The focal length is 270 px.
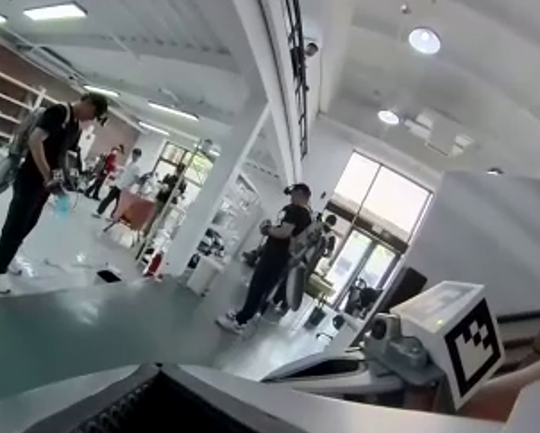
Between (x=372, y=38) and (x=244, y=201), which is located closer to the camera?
(x=244, y=201)

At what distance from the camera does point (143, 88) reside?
15.294 feet

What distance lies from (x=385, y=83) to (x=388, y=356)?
790.1cm

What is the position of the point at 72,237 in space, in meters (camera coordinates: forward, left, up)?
(2.961, 2.613, -0.267)

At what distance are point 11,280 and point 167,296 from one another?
1459 millimetres

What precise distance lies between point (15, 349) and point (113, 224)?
139.79 inches

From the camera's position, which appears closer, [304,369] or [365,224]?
[304,369]

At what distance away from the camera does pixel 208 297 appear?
309.9 centimetres

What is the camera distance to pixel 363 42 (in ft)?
18.928

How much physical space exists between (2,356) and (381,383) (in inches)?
53.45

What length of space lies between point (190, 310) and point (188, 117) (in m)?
3.828

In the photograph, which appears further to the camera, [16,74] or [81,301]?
[16,74]

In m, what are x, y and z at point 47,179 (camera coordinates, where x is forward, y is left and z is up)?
(1.366, 1.432, 0.277)

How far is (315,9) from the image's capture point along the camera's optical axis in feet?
14.368

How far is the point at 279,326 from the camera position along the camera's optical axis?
371.2 centimetres

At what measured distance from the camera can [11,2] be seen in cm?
219.6

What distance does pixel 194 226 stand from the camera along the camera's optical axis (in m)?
3.163

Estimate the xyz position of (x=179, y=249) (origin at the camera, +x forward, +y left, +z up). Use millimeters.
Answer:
(3140, 1065, -404)

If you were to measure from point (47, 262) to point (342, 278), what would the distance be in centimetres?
715.4

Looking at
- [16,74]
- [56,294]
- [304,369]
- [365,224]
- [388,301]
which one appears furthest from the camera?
[365,224]

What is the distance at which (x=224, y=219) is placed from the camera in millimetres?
4257

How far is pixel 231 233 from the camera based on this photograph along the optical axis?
4792 mm

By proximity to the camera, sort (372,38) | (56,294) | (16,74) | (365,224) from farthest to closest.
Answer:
(365,224) > (372,38) > (16,74) > (56,294)
